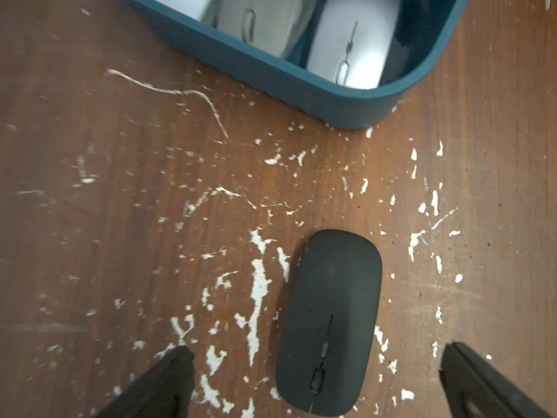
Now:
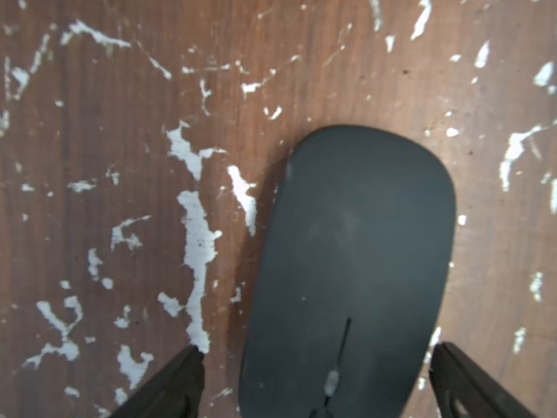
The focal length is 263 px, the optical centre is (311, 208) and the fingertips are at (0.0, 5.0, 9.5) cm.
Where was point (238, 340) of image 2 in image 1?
[275, 343]
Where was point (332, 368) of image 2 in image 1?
[324, 342]
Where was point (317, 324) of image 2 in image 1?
[317, 318]
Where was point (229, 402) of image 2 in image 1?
[266, 386]
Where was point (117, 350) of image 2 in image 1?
[207, 348]
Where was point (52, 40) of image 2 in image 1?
[208, 193]
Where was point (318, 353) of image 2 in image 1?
[317, 334]
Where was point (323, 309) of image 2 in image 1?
[320, 310]
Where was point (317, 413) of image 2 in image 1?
[317, 370]
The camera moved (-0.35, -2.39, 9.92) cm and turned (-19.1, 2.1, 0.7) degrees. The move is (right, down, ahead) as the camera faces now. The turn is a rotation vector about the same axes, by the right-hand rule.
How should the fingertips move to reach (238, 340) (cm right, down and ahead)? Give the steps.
In image 1: (275, 343)
Lens distortion: small
Without the rotation = (275, 343) rotated by (19.1, -2.1, -0.7) degrees = (270, 246)
Shift in y = 246 - 340 = -94 px
Pixels from centre = 246 - 208 = 38 px
Depth = (focal length * move down - pixels from centre * move ahead) / shift = (263 * (-2.39) - 38 * 9.92) / (-94) = (-628.57 - 376.96) / (-94) = -1005.53 / (-94) = 10.7 cm
Right of the camera ~ -3.0 cm
Down from the camera ~ 5.0 cm
Offset = (right, down, depth) - fingertips = (-3.0, 5.0, 10.7) - (0.0, 5.0, 9.5) = (-3.0, 0.0, 1.2) cm
Between the fingers? maybe
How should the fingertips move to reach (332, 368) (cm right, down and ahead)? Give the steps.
In image 1: (324, 342)
Lens distortion: small
Without the rotation = (324, 342) rotated by (19.1, -2.1, -0.7) degrees = (314, 244)
Shift in y = 244 - 368 = -124 px
Pixels from centre = 244 - 208 = 36 px
Depth = (focal length * move down - pixels from centre * move ahead) / shift = (263 * (-2.39) - 36 * 9.92) / (-124) = (-628.57 - 357.12) / (-124) = -985.69 / (-124) = 7.9 cm
Right of the camera ~ 0.6 cm
Down from the camera ~ 4.5 cm
Offset = (right, down, depth) - fingertips = (0.6, 4.5, 7.9) - (0.0, 5.0, 9.5) = (0.6, -0.5, -1.6) cm
Between the fingers? maybe
